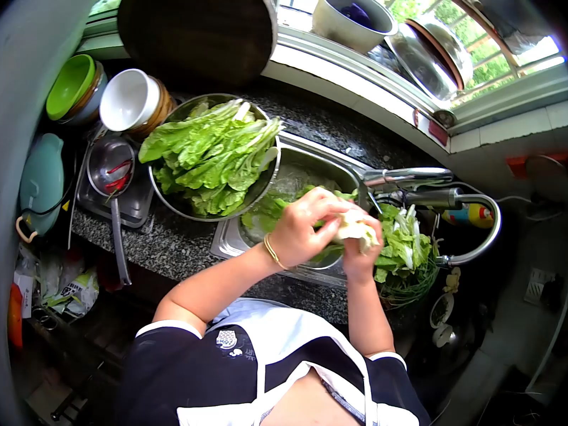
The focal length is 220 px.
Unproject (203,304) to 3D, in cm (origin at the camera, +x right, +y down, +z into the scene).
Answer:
(-12.1, 13.8, 29.5)

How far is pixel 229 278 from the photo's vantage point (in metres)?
0.30

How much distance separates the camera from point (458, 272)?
677 mm

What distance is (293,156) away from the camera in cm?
69.6

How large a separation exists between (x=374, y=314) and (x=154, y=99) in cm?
61.0

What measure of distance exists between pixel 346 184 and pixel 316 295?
371mm

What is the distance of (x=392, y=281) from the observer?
568mm

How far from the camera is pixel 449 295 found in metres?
0.67

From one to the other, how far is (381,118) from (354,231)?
14.91 inches

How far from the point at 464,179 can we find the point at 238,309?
0.81 meters

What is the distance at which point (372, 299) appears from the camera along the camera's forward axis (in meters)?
0.34

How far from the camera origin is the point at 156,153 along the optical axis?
412mm

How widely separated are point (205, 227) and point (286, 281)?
0.847 ft

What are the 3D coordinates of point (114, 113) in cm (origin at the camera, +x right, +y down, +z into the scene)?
(-39.0, -24.1, 36.0)

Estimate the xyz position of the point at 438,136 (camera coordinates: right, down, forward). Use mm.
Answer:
(446, -223, 485)

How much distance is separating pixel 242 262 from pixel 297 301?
0.34 meters

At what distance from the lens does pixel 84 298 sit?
0.64 meters

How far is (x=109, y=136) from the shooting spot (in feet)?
1.39
